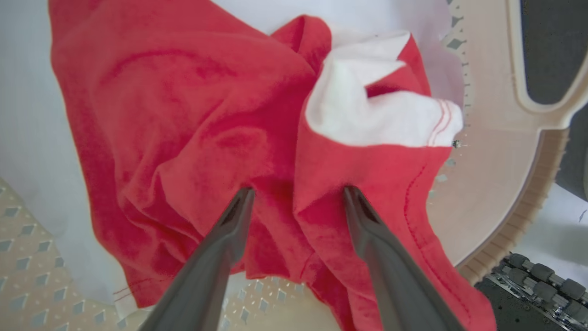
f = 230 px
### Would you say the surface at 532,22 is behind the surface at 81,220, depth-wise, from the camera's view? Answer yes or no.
No

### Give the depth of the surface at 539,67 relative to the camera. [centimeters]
9.9

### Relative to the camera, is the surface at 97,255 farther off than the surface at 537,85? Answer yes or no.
Yes

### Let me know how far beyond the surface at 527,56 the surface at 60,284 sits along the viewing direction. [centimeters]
2.3

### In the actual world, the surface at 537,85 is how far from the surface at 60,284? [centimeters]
27.9

